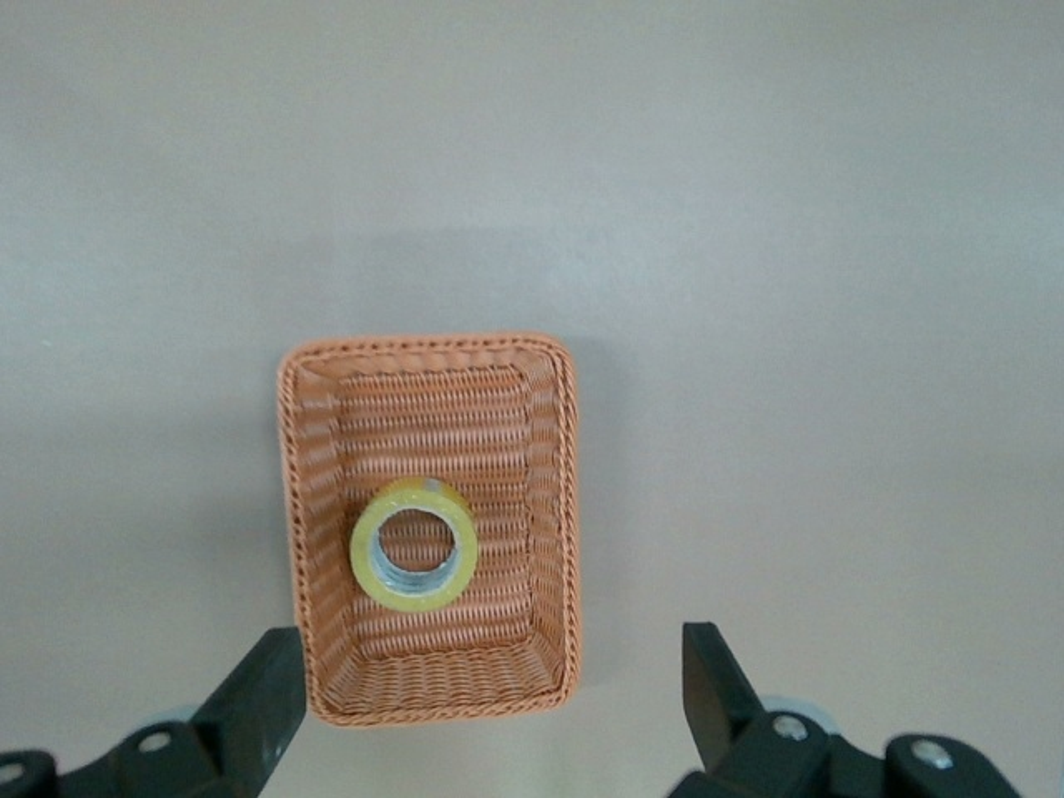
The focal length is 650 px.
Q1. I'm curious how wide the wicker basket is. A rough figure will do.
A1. 242 mm

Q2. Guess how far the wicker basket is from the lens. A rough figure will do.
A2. 592 mm

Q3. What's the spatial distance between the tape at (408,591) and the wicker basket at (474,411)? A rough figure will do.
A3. 171 mm

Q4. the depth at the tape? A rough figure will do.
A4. 574 mm

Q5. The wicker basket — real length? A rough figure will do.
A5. 342 mm

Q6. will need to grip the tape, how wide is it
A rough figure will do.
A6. 107 mm

